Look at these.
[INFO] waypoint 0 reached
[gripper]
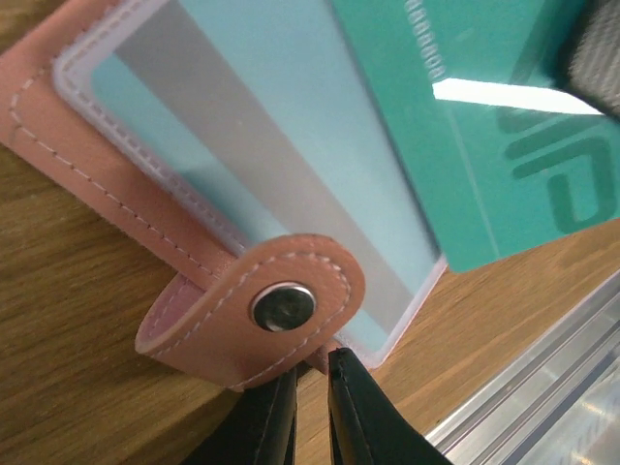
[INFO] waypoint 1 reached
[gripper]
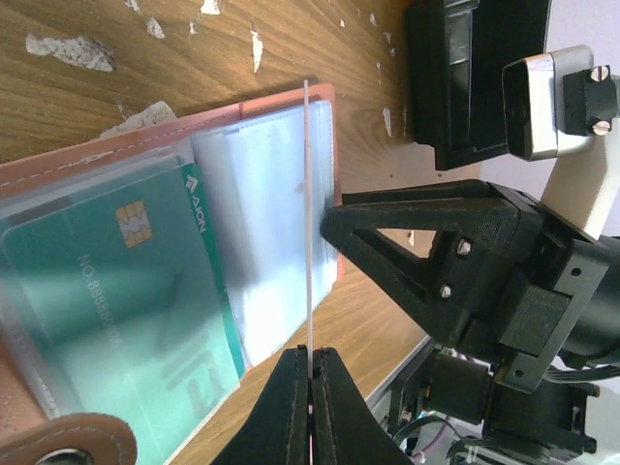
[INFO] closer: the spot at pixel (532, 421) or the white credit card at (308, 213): the white credit card at (308, 213)
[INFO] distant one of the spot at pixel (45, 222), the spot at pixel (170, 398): the spot at pixel (170, 398)
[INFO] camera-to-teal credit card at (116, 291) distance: 0.094 metres
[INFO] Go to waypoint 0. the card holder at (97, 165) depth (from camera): 0.058 metres
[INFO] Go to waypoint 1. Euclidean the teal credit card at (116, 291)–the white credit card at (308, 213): 0.096 metres
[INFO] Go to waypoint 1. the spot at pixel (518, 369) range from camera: 0.146 metres
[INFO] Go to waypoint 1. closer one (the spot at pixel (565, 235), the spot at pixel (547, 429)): the spot at pixel (565, 235)
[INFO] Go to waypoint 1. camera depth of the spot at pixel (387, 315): 0.311 metres
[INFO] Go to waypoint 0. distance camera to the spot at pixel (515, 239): 0.095 metres
